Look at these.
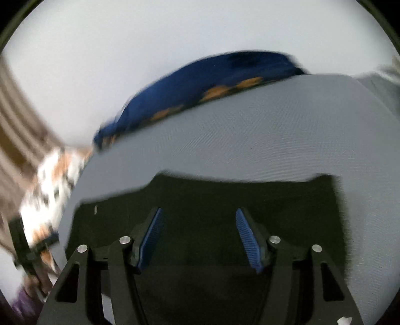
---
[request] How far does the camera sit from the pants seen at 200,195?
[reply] 19.4 centimeters
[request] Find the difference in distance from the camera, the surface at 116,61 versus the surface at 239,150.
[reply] 17.5 centimeters
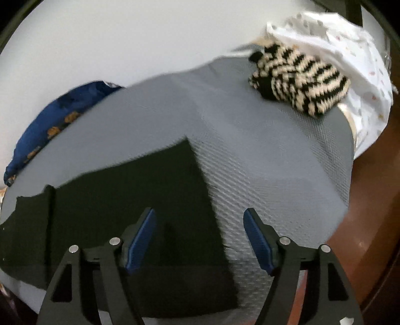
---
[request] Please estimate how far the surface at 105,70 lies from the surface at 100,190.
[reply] 46.2 centimeters
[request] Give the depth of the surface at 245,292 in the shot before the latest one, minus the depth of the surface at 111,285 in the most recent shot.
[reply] 5.5 centimeters
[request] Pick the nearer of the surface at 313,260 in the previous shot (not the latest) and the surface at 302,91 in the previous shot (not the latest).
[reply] the surface at 313,260 in the previous shot (not the latest)
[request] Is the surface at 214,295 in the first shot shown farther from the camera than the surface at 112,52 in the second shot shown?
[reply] no
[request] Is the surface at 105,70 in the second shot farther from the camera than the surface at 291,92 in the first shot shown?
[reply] yes
